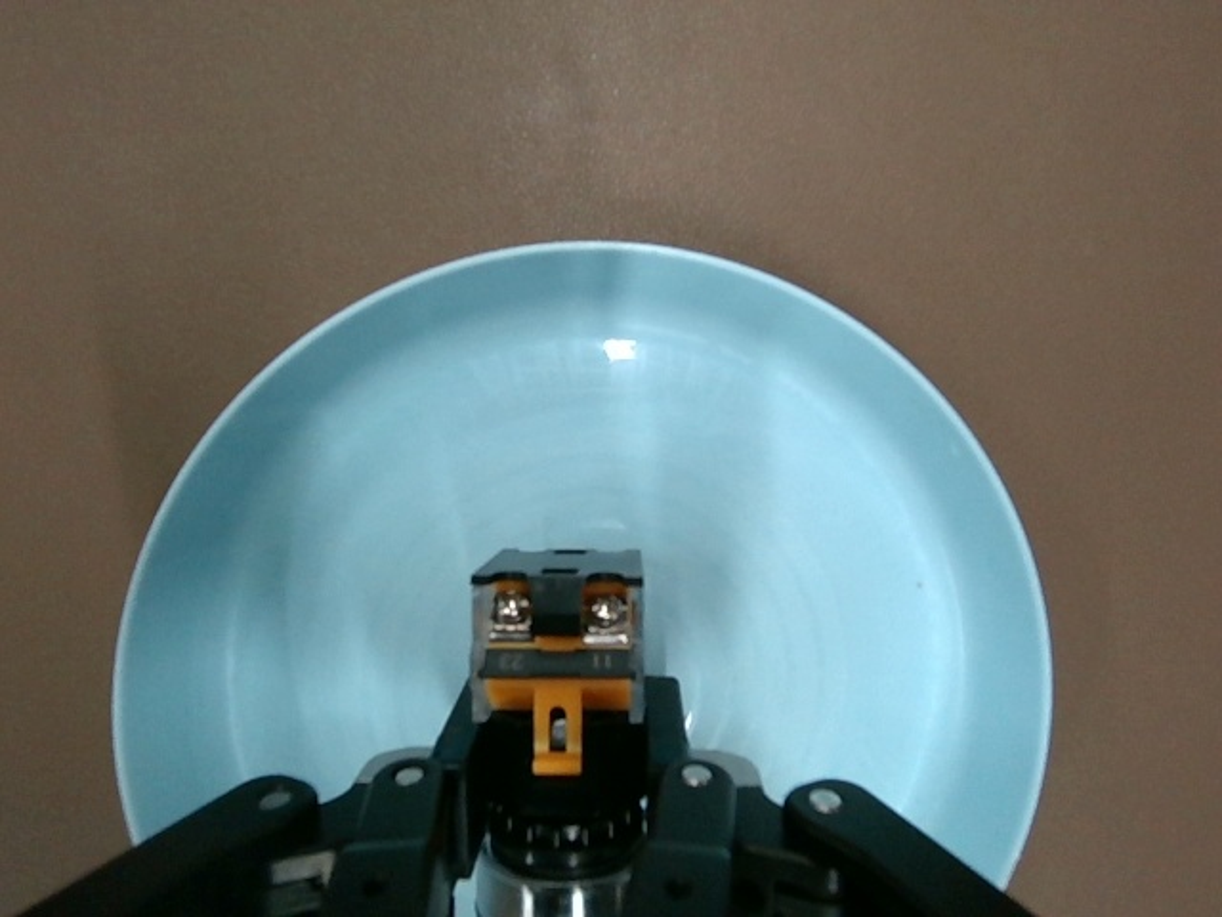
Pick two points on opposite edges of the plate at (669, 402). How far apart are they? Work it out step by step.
Real size ≈ 17.2 cm
Edge pixels: (151, 529), (1036, 575)
Size in the image = √((1036 - 151)² + (575 - 529)²) = 886 px
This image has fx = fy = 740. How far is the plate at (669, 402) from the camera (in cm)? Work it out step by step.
Depth = focal length × real size / size in the image = 740 × 17.2 / 886 = 14.4 cm
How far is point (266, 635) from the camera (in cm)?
15.5
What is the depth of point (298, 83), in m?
0.150
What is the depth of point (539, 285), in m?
0.144
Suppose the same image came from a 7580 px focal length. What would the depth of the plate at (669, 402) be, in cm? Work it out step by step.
Depth = focal length × real size / size in the image = 7580 × 17.2 / 886 = 147.2 cm
